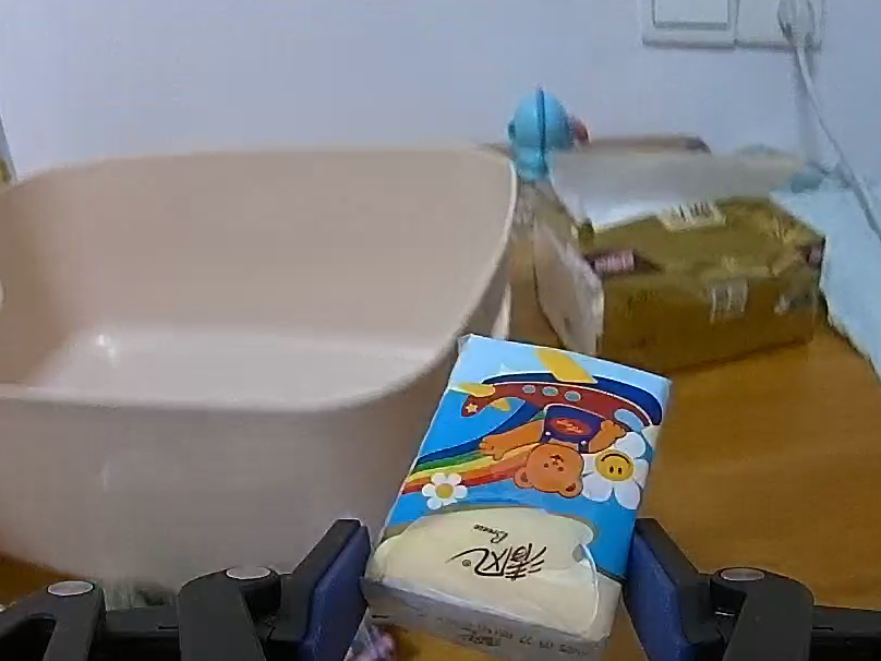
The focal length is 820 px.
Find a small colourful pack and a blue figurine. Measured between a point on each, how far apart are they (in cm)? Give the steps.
Small colourful pack: at (507, 527), depth ≈ 12.7 cm
Blue figurine: at (544, 128), depth ≈ 60.0 cm
Offset across the image ≈ 20.0 cm
Depth offset = 60.0 − 12.7 = 47.3 cm
Distance = √(offset across the image² + depth offset²) = √(20.0² + 47.3²) = 51.4 cm
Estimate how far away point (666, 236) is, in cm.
39.3
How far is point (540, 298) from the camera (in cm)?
46.3
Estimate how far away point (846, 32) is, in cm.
65.9
